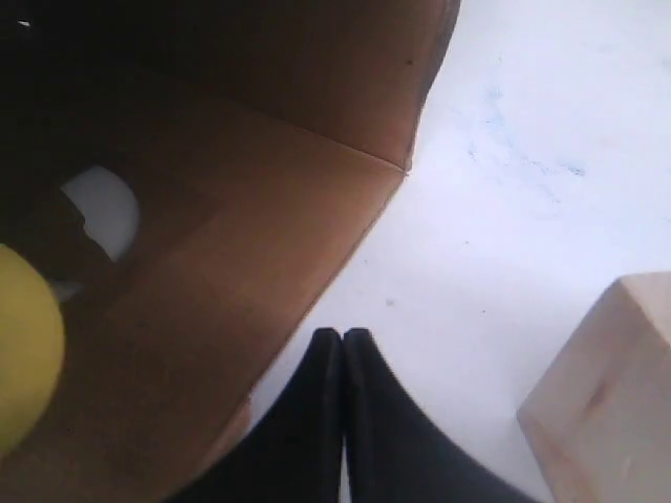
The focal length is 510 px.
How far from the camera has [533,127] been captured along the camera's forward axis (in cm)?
29.9

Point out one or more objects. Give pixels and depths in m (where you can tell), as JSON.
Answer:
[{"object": "box floor", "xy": [211, 304], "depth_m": 0.169}, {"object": "ball", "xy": [23, 357]}, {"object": "cube", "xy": [608, 389], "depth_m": 0.117}]

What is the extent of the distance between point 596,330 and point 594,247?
112mm

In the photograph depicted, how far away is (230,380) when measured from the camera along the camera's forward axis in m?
0.149

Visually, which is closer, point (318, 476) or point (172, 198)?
point (318, 476)

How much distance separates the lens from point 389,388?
89mm

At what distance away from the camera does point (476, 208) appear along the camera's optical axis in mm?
233

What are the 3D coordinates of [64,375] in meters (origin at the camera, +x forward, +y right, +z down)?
(0.145, -0.075, 0.041)

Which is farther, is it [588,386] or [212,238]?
[212,238]

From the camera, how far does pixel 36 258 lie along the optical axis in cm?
17.8

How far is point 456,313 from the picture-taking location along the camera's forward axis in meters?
0.183

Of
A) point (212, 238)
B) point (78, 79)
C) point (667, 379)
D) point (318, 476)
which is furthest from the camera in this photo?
point (78, 79)

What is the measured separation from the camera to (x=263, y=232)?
198mm

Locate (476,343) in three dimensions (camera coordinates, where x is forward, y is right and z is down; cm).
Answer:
(17.4, 4.8, 3.9)

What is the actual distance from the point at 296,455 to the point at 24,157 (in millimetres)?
205

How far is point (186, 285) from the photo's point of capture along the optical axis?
0.571ft

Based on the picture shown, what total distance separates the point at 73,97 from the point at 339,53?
0.452 ft

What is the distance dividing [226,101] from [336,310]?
14.2 cm
